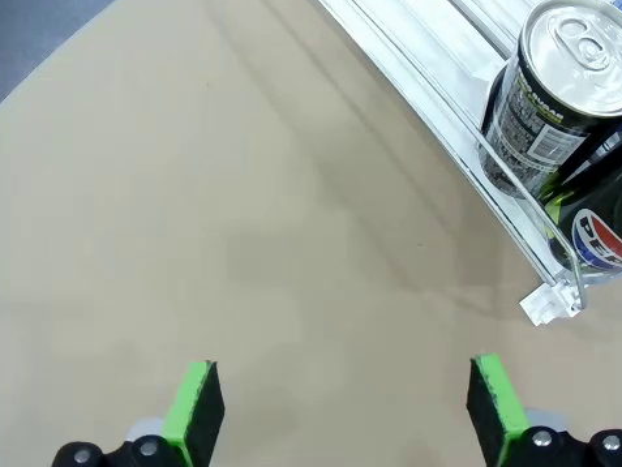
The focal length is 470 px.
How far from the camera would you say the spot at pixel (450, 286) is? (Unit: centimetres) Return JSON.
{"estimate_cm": 25.2}
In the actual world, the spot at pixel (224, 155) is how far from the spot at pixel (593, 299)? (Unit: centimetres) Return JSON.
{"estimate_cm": 24.0}
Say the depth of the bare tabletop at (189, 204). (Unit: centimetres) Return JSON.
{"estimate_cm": 28.9}
